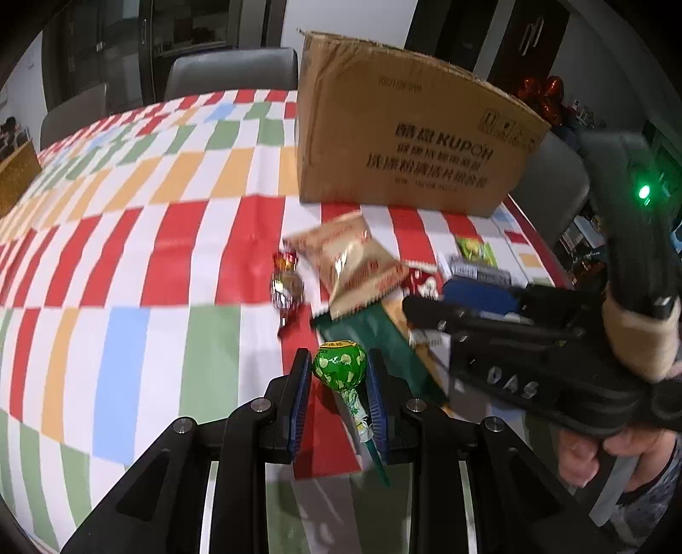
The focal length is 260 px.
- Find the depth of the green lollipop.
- approx. 4 inches
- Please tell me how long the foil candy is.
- approx. 2 inches
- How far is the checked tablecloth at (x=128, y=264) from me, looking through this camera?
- approx. 6 inches
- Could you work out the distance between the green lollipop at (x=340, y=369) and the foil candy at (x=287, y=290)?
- approx. 3 inches
